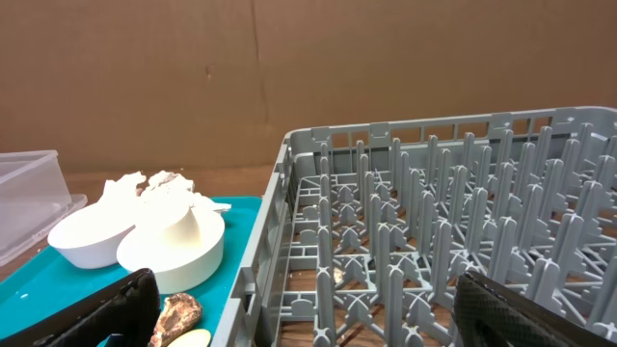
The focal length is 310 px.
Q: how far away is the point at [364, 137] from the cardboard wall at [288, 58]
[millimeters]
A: 195 millimeters
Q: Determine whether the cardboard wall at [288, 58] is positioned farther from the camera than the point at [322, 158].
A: yes
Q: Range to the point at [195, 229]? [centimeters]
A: 35.1 centimeters
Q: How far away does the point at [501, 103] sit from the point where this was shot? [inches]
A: 21.5 inches
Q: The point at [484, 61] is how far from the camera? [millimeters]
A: 520 millimeters
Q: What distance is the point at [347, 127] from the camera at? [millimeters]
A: 484 millimeters
